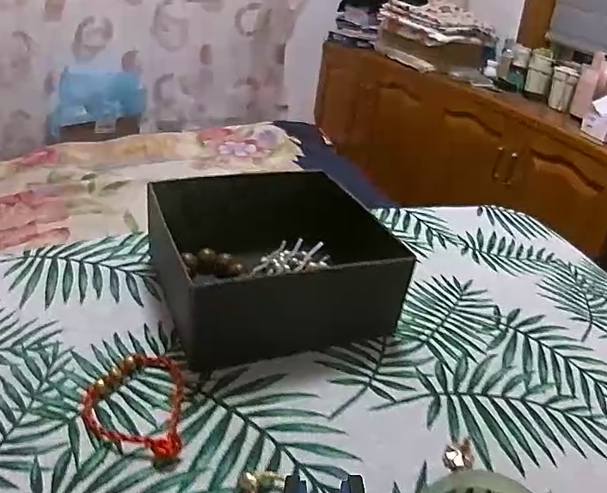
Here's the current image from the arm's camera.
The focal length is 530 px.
how far point <290, 367> from point <59, 279>
(in centimetres) A rough figure will do. Return JSON.
Answer: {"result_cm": 17}
Which is farther from the spot the photo was taken from, point <59, 279> or point <333, 297>? Return JSON.
Answer: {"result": "point <59, 279>"}
Estimate how far from the lens point <596, 393> is. (in centimetres) A rough figure will do. Return JSON.
Answer: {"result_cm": 30}
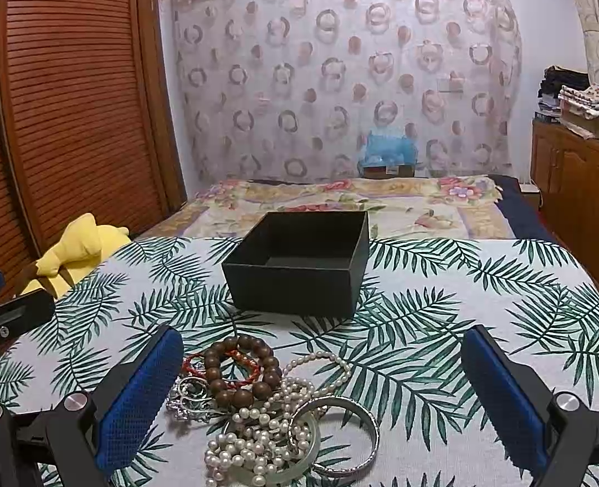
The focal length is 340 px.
how far point <394, 152> from point <239, 97>
(in centimetres) A rough figure will do. Return JSON.
Answer: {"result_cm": 109}
Which is farther from the spot the photo was taken from, point <394, 60> or point <152, 108>? Return JSON.
Answer: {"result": "point <394, 60>"}
Estimate how far from the lens point <394, 152> is. (in centimetres) A rough figure will do. Return JSON.
Answer: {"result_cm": 202}
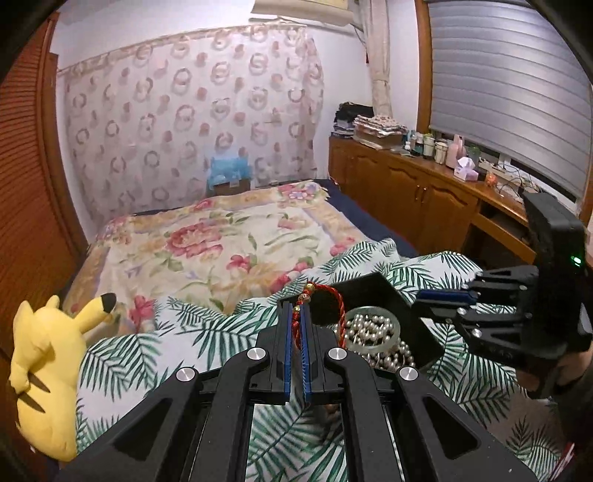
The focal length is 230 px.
how far point <403, 247> from point <258, 198>
(in centimetres) A rough figure will do. Return JSON.
Answer: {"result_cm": 81}
Which is farther from the spot the photo was taken from, point <189, 356> or point <194, 400>? Return JSON.
Answer: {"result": "point <189, 356>"}
Estimate how far from the lens point <138, 135> is. (in centimetres) A rough figure will do. Return JSON.
Answer: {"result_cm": 131}
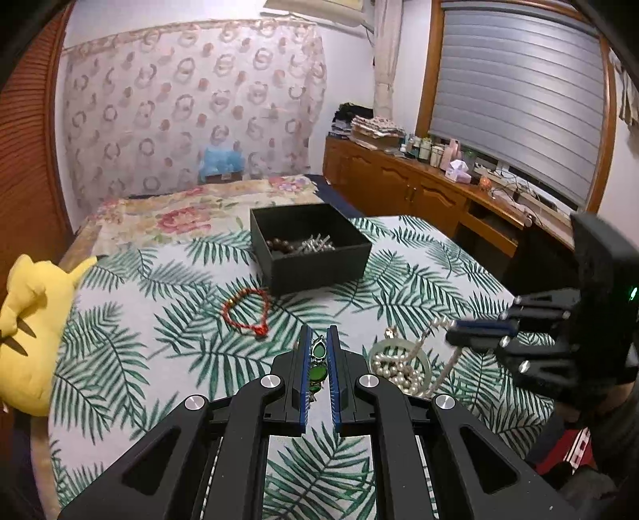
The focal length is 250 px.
how far the floral cover at pixel <180, 208> from the wooden cabinet at pixel <419, 188>
(in centimetres) A rough figure will do. Return JSON.
Answer: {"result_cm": 138}
Which is farther from the spot the photo was taken from, the floral cover at pixel <180, 208> or point <159, 282>? Return JSON.
Answer: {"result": "floral cover at pixel <180, 208>"}
Estimate how far from the lens the wooden cabinet at pixel <419, 188> is. (in centimetres) A rough figure will do. Return JSON.
Answer: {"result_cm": 138}
